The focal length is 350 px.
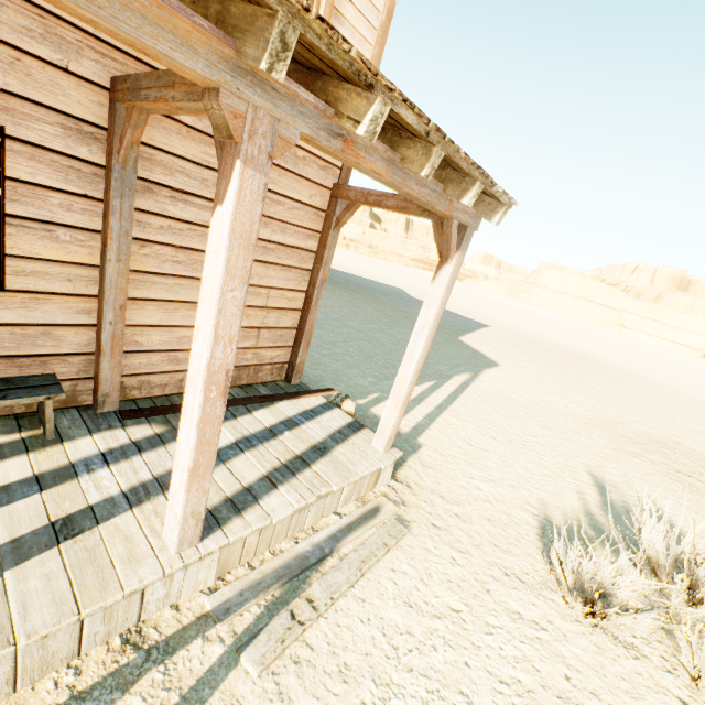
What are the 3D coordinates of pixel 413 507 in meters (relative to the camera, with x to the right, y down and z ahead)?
(0.71, 1.79, 4.07)

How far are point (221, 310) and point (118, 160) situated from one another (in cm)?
189

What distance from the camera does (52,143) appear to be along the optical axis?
2.55 m

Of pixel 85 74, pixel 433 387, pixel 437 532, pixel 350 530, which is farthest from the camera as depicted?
pixel 433 387

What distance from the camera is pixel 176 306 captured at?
3678mm

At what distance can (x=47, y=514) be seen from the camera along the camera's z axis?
2291 millimetres

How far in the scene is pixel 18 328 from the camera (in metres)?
2.83

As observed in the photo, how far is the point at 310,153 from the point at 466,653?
4.98 metres

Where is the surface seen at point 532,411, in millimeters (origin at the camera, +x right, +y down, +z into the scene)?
(4483, 1467, 8773)

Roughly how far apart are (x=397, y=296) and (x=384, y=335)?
42.5 ft

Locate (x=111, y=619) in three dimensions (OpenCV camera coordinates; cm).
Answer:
(-142, 157, 208)

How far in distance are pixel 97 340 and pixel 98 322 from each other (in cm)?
18

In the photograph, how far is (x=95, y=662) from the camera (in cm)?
201

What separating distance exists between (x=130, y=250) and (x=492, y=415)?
7158 mm

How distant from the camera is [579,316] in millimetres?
75875

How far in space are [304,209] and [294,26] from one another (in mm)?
3087

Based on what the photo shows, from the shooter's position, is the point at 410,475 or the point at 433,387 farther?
the point at 433,387

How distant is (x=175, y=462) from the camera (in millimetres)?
2195

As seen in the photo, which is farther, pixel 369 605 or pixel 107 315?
pixel 107 315

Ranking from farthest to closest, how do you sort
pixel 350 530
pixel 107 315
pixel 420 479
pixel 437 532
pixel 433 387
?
pixel 433 387
pixel 420 479
pixel 437 532
pixel 350 530
pixel 107 315

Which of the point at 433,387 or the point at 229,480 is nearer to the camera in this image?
the point at 229,480

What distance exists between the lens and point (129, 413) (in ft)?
11.3

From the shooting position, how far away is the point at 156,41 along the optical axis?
1.25 m
